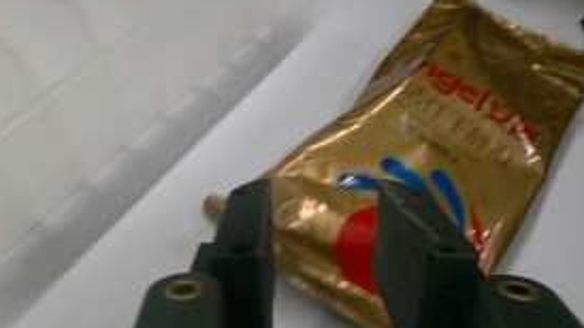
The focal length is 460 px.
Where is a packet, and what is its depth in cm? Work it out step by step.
Pixel: (452, 128)
Edges: (355, 107), (521, 216)
Span in pixels = √((521 − 355)² + (216 − 107)²) = 199 px
Physical span ≈ 7.3 cm
Depth = focal length × physical span / span in pixels = 460 × 7.3 / 199 = 16.9 cm
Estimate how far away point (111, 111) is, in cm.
17.4
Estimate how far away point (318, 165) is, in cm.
16.1
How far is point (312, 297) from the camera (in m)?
0.16
